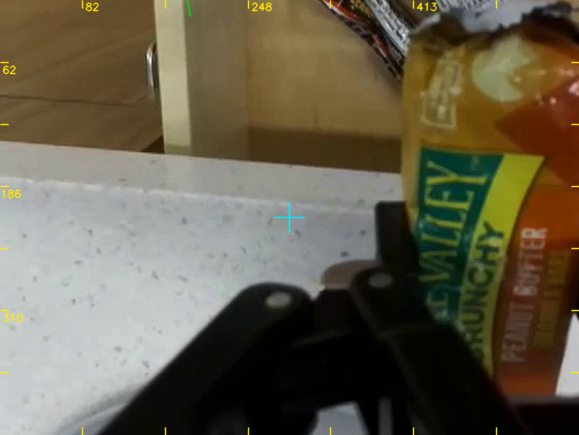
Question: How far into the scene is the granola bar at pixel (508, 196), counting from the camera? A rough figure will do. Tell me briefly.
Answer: 133 mm, roughly.

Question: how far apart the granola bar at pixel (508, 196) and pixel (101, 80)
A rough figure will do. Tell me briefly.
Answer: About 436 mm apart.

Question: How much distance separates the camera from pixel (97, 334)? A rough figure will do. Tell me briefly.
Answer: 280 mm.

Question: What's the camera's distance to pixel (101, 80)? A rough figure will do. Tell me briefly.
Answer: Roughly 517 mm from the viewpoint.

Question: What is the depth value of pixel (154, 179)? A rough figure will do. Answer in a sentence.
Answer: Its depth is about 258 mm.

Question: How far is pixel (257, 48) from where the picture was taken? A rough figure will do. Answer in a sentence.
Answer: The camera is 377 mm from pixel (257, 48).

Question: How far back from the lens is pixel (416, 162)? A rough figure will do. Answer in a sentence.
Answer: That's 138 mm.

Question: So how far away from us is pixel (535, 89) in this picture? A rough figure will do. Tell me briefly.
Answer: Close to 122 mm.

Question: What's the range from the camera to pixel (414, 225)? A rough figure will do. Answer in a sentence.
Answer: It's 145 mm away.

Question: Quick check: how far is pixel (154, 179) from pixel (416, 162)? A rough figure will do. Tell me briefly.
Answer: About 142 mm, straight-line.

